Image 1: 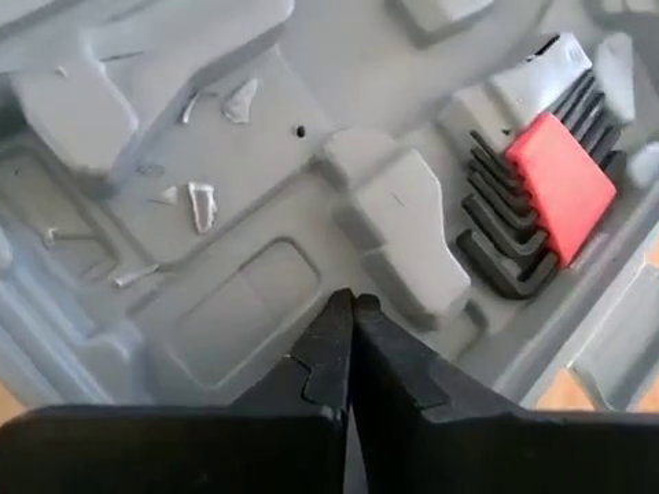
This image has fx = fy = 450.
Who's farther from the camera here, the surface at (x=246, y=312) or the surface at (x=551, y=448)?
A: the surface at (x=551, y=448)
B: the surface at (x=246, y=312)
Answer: B
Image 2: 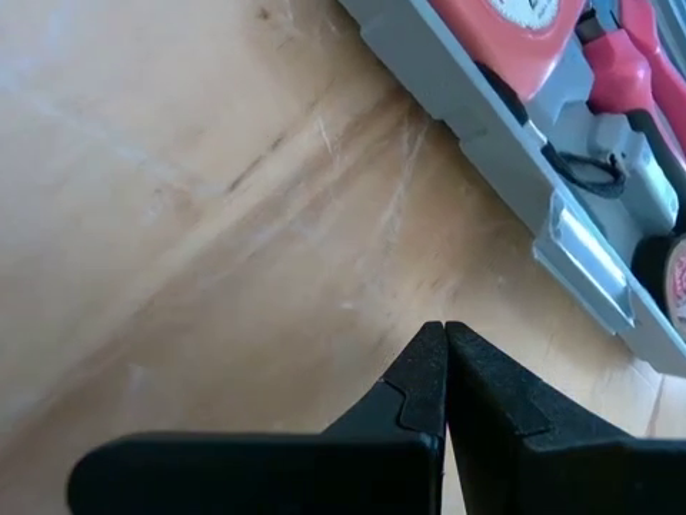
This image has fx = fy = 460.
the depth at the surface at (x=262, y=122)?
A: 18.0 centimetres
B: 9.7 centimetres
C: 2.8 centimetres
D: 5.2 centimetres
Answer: B
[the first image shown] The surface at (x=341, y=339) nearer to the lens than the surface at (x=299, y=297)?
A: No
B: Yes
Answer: B
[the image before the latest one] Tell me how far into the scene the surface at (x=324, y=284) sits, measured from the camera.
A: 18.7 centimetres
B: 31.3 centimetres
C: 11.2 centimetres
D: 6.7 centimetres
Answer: C
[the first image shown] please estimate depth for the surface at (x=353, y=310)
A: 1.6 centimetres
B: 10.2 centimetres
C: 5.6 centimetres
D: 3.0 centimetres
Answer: B
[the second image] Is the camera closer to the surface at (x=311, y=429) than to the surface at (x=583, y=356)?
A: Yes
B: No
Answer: A
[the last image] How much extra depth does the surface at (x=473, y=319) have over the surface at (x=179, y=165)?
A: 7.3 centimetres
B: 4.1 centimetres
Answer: B
